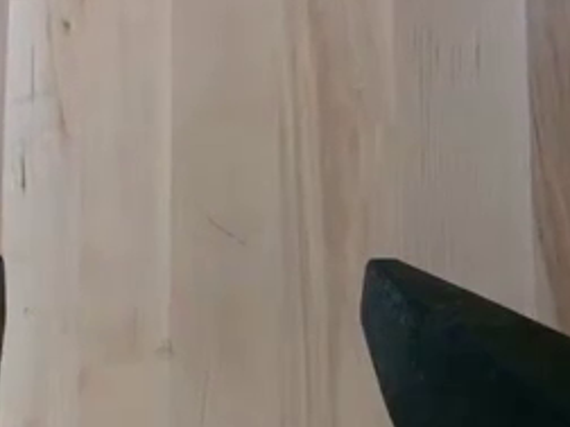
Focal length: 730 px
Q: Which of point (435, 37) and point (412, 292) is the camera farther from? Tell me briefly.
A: I think point (435, 37).
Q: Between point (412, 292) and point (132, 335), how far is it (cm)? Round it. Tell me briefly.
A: 23 centimeters or so.
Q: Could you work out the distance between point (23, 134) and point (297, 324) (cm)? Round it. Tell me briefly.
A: roughly 15 centimeters
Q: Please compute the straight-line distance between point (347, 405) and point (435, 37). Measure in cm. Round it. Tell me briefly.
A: Straight line: 14 centimeters.
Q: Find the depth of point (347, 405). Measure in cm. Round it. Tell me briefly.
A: The camera is 29 centimeters from point (347, 405).
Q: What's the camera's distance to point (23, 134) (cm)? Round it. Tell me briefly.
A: The depth is 33 centimeters.
